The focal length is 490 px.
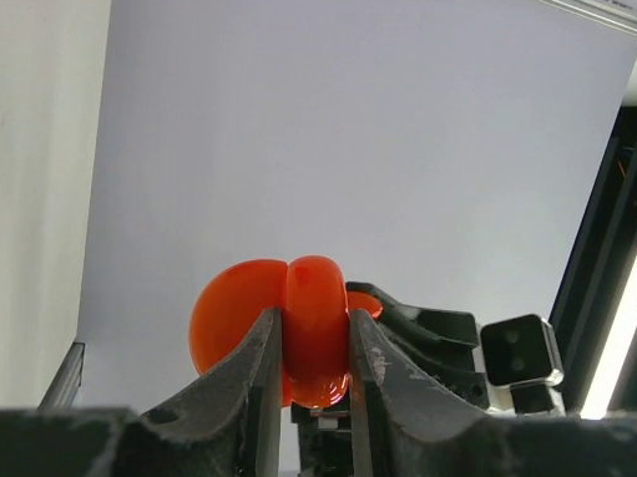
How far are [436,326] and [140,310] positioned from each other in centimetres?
65.0

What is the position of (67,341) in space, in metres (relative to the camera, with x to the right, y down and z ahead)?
(-0.348, 0.144, 0.670)

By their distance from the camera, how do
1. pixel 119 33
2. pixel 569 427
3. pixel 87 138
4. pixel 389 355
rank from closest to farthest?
pixel 569 427
pixel 389 355
pixel 87 138
pixel 119 33

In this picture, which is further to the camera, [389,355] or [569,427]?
[389,355]

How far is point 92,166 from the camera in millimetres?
683

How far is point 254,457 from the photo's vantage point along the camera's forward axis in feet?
0.284

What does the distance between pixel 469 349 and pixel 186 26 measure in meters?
0.643

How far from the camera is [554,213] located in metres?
0.988

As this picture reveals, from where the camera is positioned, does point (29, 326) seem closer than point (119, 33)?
Yes

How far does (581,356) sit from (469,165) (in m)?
1.831

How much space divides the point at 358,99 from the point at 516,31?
31.8cm

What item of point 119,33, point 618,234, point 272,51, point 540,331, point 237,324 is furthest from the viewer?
point 618,234

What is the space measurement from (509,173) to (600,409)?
1702 millimetres

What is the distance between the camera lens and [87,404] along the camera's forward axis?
82.7 centimetres

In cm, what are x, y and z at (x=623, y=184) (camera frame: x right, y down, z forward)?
(141.0, -24.7, 221.7)

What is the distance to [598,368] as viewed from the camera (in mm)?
2127

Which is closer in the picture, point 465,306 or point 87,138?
point 87,138

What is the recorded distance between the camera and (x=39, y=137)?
0.407m

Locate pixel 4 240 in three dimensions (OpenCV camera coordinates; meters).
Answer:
(-0.230, 0.002, 0.355)

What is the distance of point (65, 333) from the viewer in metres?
0.642

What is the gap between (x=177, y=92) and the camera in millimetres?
741

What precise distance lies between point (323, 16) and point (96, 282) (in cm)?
55.4

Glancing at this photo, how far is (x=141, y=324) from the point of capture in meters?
0.815
